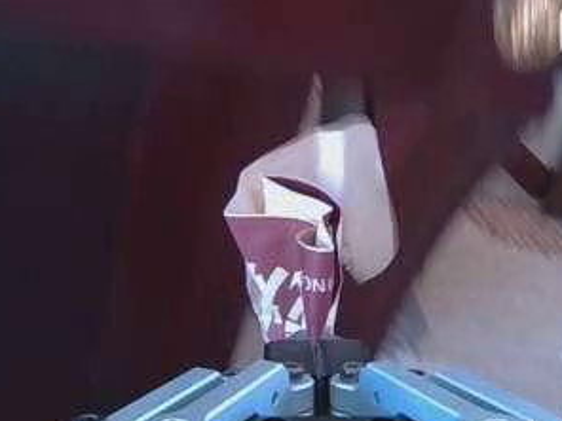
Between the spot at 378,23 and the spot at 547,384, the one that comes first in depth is the spot at 378,23.
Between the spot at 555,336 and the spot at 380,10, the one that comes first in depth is the spot at 380,10.
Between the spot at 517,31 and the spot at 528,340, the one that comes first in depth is the spot at 517,31.
